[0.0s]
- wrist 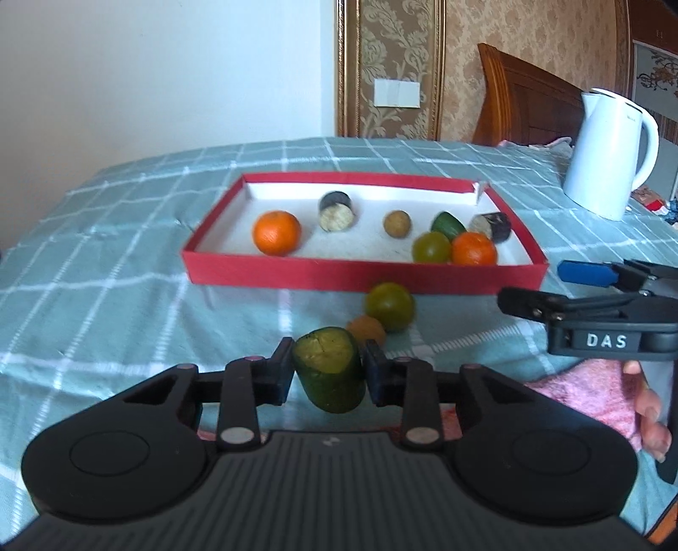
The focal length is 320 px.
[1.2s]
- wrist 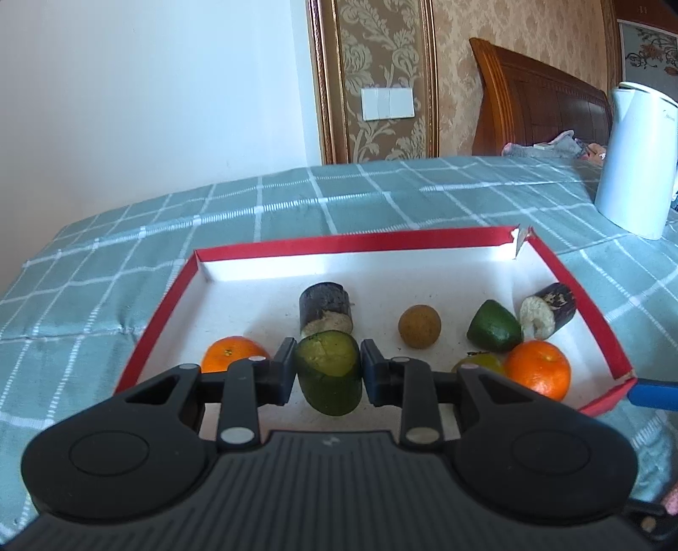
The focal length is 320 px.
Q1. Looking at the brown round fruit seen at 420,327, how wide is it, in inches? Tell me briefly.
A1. Just about 1.2 in.

